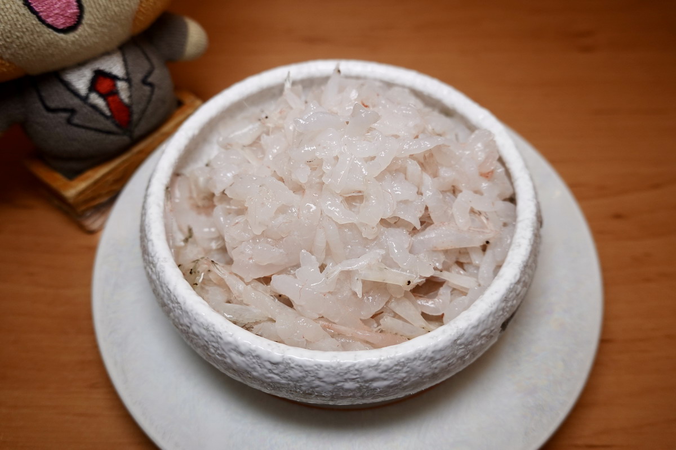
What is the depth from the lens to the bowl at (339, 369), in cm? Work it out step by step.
Edge pixels: (141, 232), (540, 232)
True size across the line of sight ≈ 15.8 cm
Apparent size = 540 - 141 = 399 px
Focal length ≈ 450 px
Distance = focal length * true size / apparent size = 450 * 15.8 / 399 = 17.8 cm
